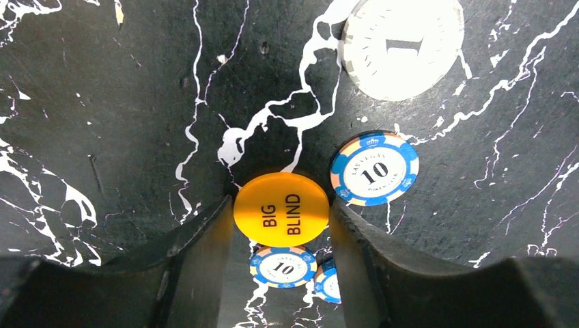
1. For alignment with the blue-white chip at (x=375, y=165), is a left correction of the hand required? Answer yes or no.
No.
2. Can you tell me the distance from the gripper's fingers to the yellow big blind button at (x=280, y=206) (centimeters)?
1.0 cm.
